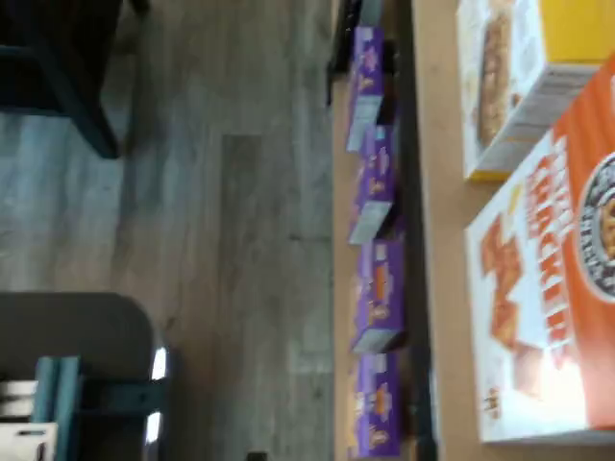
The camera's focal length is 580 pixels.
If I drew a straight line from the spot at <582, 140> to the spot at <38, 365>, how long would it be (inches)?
23.8 in

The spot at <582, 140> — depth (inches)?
9.7 in

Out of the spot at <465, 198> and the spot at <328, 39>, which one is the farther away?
the spot at <328, 39>

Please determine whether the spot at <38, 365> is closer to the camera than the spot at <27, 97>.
yes

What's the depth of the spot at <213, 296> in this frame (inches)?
43.7 in

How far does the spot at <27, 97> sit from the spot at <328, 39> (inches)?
25.9 in

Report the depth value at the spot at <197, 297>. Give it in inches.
43.6 in

